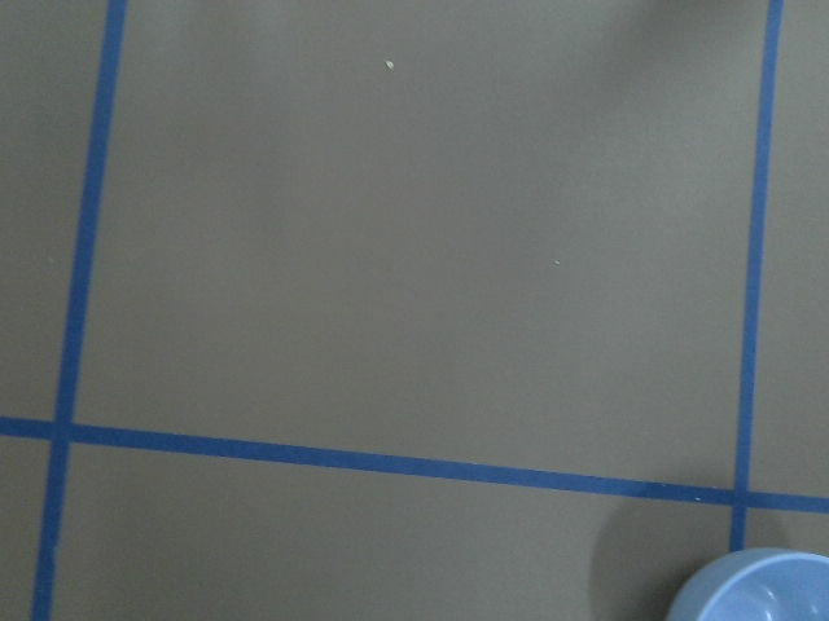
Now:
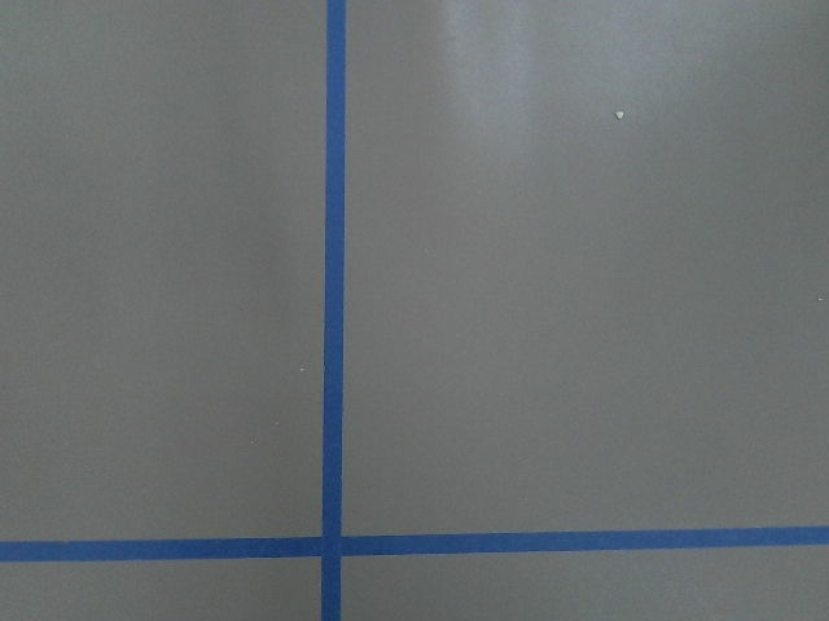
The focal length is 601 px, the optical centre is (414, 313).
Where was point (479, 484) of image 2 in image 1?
[214, 389]
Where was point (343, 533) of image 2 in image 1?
[75, 421]
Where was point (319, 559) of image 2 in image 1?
[48, 442]
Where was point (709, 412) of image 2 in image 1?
[441, 347]
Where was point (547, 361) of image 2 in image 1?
[293, 283]
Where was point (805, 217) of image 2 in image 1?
[553, 181]
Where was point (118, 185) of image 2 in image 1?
out of view
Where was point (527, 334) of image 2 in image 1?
[277, 255]
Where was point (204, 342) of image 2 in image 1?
out of view
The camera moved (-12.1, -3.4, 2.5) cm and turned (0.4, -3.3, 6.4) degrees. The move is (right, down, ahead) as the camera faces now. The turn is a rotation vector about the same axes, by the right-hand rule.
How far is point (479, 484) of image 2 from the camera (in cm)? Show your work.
Same point in image 1: (214, 389)
Lens distortion: small
Without the rotation = (214, 389) rotated by (-0.4, 3.3, -6.4) degrees = (261, 412)
Disparity in x = 261 - 479 = -218 px
Pixels from centre = 261 - 414 = -153 px
Depth = (focal length * move right - pixels from centre * move ahead) / disparity = (601 * (-12.1) - (-153) * 2.5) / (-218) = (-7272.1 - (-382.5)) / (-218) = -6889.6 / (-218) = 31.6 cm
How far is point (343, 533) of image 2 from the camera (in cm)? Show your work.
Same point in image 1: (75, 421)
Lens distortion: small
Without the rotation = (75, 421) rotated by (-0.4, 3.3, -6.4) degrees = (133, 456)
Disparity in x = 133 - 343 = -210 px
Pixels from centre = 133 - 414 = -281 px
Depth = (focal length * move right - pixels from centre * move ahead) / disparity = (601 * (-12.1) - (-281) * 2.5) / (-210) = (-7272.1 - (-702.5)) / (-210) = -6569.6 / (-210) = 31.3 cm
